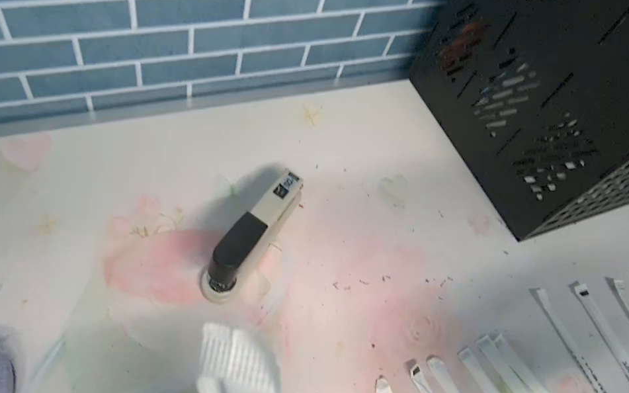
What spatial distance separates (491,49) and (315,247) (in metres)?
0.283

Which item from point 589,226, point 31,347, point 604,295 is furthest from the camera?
point 589,226

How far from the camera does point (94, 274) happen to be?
39.9cm

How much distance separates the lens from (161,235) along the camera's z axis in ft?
1.430

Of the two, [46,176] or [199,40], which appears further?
[199,40]

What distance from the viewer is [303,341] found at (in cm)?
42.6

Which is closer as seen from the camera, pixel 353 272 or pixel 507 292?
pixel 353 272

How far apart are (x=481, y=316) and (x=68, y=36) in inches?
19.75

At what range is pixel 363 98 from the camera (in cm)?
60.3

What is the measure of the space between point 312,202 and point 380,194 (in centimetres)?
8.4

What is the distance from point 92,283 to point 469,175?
1.472 ft

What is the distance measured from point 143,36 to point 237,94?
0.148 metres

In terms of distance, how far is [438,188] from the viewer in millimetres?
562

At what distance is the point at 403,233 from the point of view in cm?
51.6

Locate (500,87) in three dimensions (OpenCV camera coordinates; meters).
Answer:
(0.198, -0.113, 0.521)

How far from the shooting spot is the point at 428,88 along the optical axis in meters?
0.617

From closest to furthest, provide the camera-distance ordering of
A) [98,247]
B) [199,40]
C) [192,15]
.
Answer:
1. [98,247]
2. [192,15]
3. [199,40]

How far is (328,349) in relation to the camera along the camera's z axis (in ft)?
1.412

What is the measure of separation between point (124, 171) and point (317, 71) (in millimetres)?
290

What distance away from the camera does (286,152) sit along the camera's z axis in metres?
0.528

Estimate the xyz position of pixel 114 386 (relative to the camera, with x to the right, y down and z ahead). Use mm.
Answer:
(-171, 150, 362)

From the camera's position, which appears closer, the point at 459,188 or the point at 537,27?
the point at 537,27

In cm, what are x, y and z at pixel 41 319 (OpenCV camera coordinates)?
(-24.4, 10.2, 36.9)
